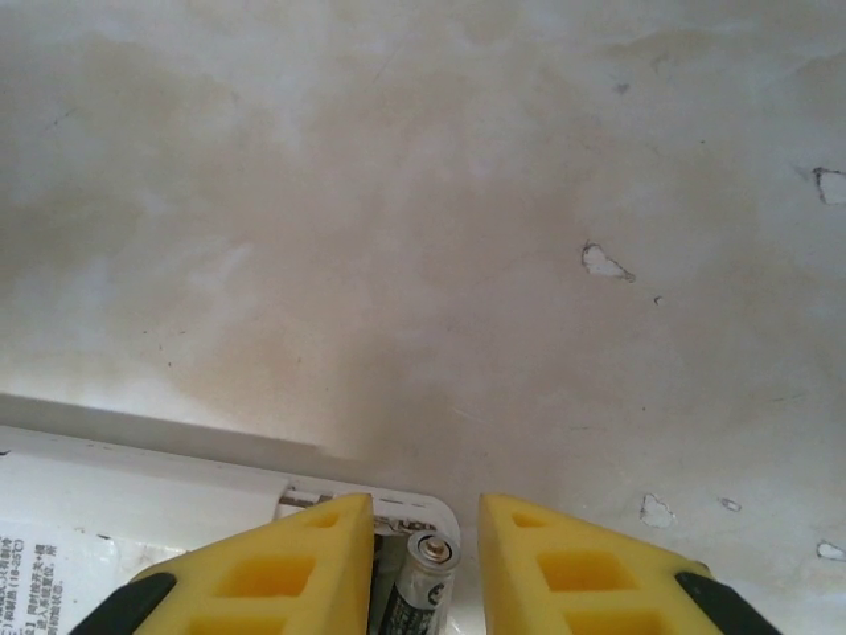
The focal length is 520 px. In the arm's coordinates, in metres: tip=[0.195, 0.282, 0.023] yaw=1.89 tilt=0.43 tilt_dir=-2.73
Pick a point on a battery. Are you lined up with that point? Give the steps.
Battery: at (432, 556)
Spot straight below the gripper: (429, 490)
Error right in the picture ~ 0.002 m
Error up in the picture ~ -0.006 m
Picture right, in the arm's axes = (cos(yaw), sin(yaw)) = (cos(1.89), sin(1.89)) = (-0.314, 0.949)
Picture up, in the arm's axes = (-sin(yaw), cos(yaw)) = (-0.949, -0.314)
Move = error right * picture right + error up * picture up = 0.002 * (-0.314, 0.949) + (-0.006) * (-0.949, -0.314) = (0.005, 0.004) m
Target = tip + move = (0.195, 0.282) + (0.005, 0.004) = (0.200, 0.286) m
Length of the move = sqrt(0.005**2 + 0.004**2) = 0.006 m
Lined up (within 0.02 m)? 0.006 < 0.02, so yes
